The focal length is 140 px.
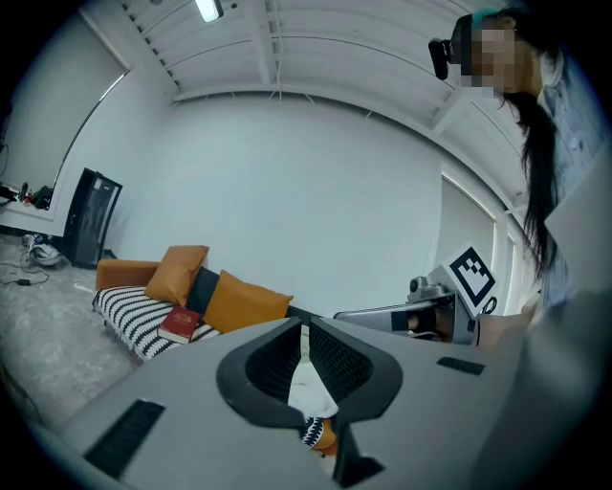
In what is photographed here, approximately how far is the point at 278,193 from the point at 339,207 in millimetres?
495

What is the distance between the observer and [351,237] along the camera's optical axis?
1.068 meters

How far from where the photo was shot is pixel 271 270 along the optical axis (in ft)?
3.392

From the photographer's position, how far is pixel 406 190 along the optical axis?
3.666 feet

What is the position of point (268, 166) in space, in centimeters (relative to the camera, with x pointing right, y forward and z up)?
(-35.7, 114.7, 66.9)

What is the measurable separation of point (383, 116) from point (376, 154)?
2.212ft

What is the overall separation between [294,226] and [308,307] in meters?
0.611

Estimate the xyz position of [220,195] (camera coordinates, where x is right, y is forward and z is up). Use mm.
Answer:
(-777, 1118, 414)

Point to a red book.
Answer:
(180, 325)

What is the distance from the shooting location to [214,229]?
3.520 ft

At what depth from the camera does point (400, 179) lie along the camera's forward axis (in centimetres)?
113.0

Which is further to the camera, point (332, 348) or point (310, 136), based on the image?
point (310, 136)

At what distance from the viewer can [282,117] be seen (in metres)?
1.231

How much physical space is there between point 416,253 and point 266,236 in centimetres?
123.2

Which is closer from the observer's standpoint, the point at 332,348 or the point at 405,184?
the point at 332,348

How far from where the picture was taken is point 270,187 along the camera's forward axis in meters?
1.119

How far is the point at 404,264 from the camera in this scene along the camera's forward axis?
1.048 m
